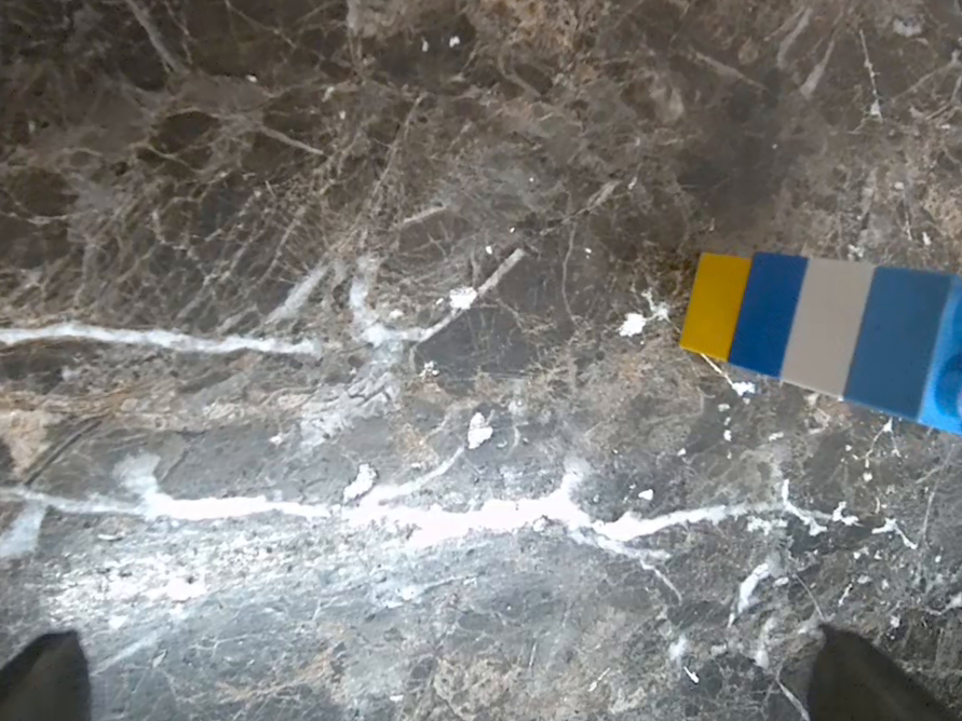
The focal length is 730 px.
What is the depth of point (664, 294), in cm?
24.7
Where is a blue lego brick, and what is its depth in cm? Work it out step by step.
Location: (775, 273)
Endpoints: (752, 370), (781, 255)
Size in pixels = √((781 − 752)² + (370 − 255)²) = 119 px
True size ≈ 3.2 cm
Distance from the camera = focal length × true size ÷ size in pixels = 730 × 3.2 ÷ 119 = 19.6 cm
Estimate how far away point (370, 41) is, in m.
0.20
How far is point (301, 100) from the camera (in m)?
0.19
